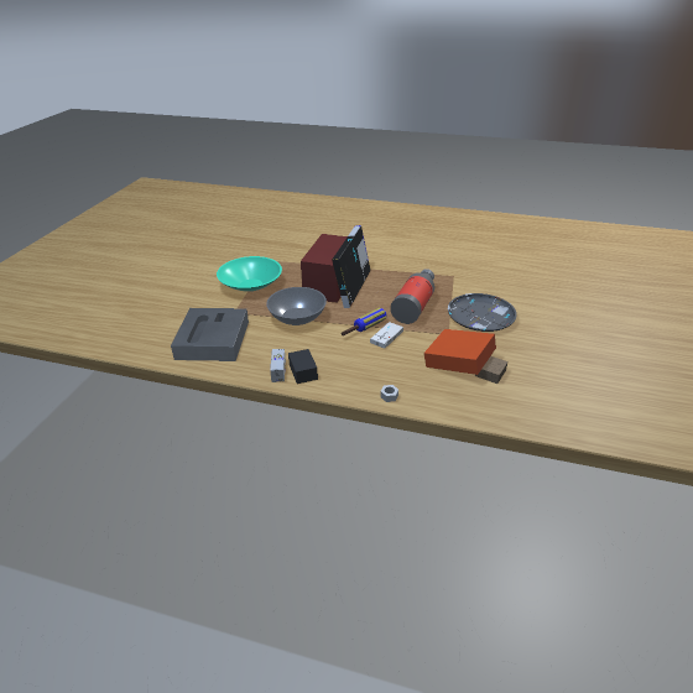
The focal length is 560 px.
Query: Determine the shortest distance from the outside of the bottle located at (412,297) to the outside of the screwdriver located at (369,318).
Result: Approx. 9 mm.
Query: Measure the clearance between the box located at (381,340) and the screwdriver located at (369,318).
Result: Approx. 13 mm.
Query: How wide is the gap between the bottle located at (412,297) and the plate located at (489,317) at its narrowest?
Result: Approx. 38 mm.
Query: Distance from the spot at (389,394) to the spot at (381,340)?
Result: Approx. 147 mm.
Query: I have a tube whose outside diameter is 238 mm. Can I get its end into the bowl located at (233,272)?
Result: No.
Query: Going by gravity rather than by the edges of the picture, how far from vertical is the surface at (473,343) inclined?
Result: Approx. 76°.
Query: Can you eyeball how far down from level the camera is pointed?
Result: Approx. 36°.
